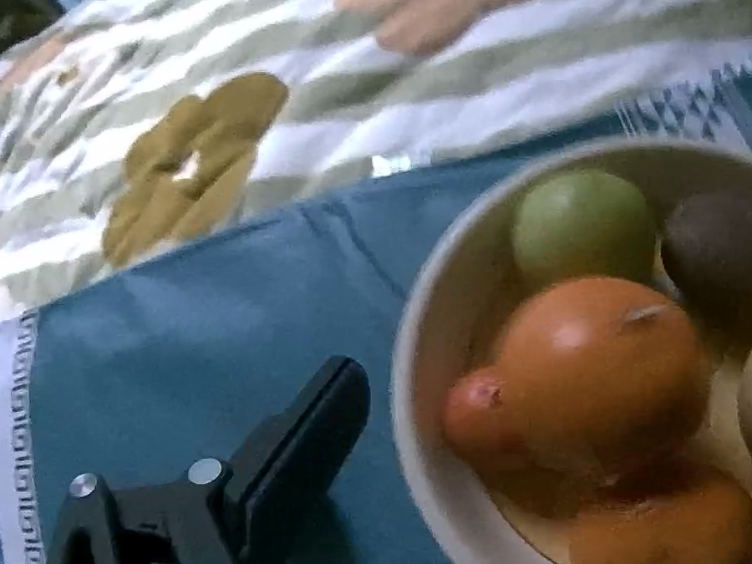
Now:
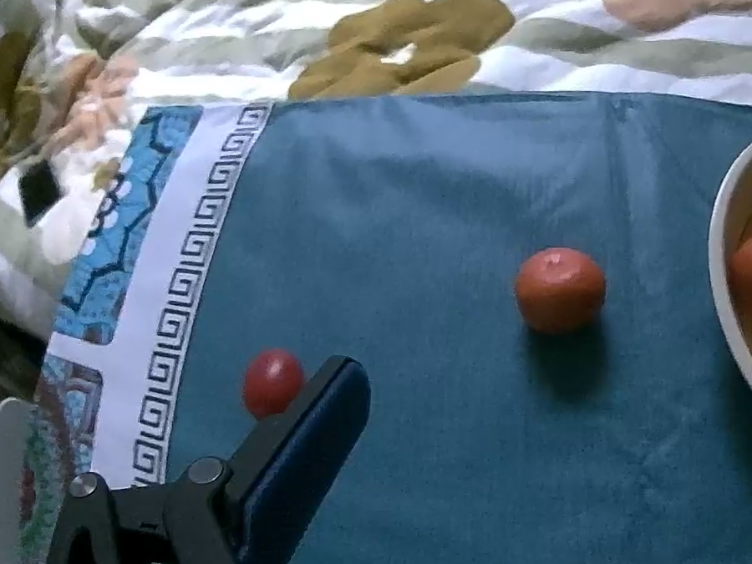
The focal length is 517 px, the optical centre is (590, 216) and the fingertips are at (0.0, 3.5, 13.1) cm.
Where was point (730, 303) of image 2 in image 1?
[429, 487]
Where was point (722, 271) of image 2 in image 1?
[414, 444]
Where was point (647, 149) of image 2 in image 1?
[348, 267]
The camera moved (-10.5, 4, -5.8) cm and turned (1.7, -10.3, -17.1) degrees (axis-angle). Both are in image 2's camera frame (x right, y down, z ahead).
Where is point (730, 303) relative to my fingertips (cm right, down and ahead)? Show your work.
In image 1: (429, 487)
Lens distortion: too large to triangulate
Depth by eye: about 20.4 cm
Right of the camera: about 5.8 cm
Down from the camera: about 3.6 cm
Offset = (right, down, depth) - fingertips = (5.8, 3.6, 20.4) - (0.0, 3.5, 13.1) = (5.8, 0.1, 7.3) cm
Between the fingers? no
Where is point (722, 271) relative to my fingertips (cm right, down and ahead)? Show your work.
In image 1: (414, 444)
Lens distortion: too large to triangulate
Depth by eye: about 20.8 cm
Right of the camera: about 5.5 cm
Down from the camera: about 2.3 cm
Offset = (right, down, depth) - fingertips = (5.5, 2.3, 20.8) - (0.0, 3.5, 13.1) = (5.5, -1.2, 7.7) cm
Between the fingers? no
